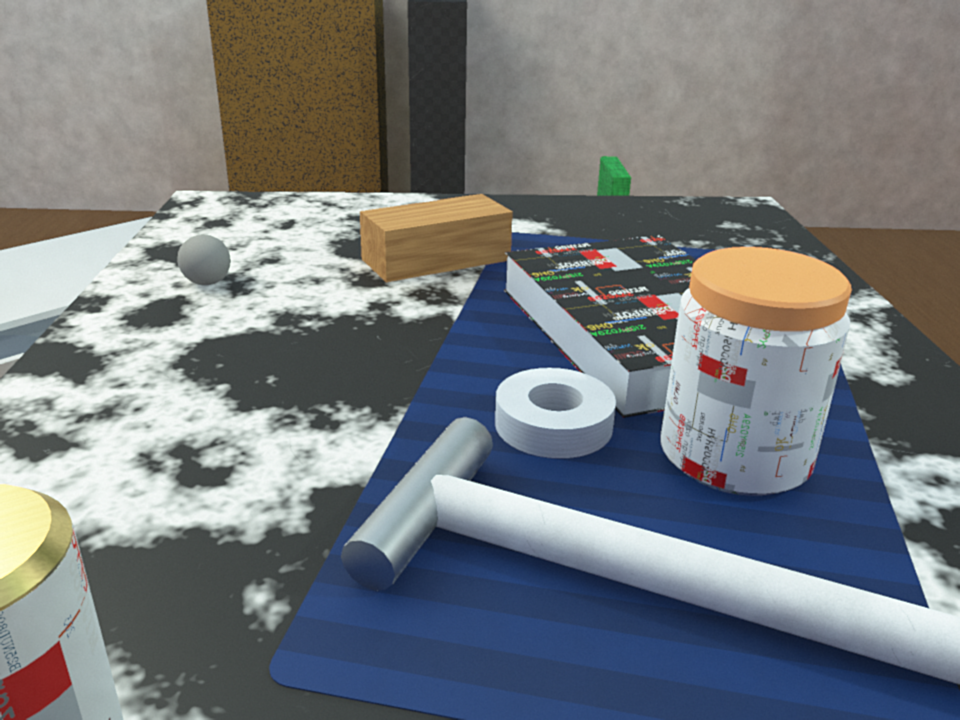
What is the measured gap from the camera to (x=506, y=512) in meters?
0.388

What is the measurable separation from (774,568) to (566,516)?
91 millimetres

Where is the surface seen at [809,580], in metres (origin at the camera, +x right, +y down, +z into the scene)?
(0.136, 0.091, 0.350)

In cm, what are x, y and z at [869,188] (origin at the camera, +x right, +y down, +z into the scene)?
(143.3, -63.1, 311.8)

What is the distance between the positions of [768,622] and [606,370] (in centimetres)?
20.4

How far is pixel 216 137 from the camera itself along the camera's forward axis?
10.006 feet

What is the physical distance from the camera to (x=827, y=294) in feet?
1.307

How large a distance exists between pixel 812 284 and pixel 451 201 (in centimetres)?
38.4

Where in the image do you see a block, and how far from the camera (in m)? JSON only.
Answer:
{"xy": [435, 236], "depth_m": 0.683}

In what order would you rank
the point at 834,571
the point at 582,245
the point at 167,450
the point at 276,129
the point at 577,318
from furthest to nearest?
the point at 276,129 > the point at 582,245 > the point at 577,318 > the point at 167,450 > the point at 834,571

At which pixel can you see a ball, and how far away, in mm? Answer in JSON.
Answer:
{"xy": [204, 259], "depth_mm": 645}

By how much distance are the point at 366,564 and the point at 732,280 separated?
0.218m

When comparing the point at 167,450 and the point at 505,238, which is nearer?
the point at 167,450

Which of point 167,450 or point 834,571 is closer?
point 834,571

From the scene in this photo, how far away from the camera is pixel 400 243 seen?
2.201 feet

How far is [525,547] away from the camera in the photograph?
386mm

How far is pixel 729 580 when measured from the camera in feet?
1.160

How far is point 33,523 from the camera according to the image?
0.677 feet

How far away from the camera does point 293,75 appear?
8.403 ft
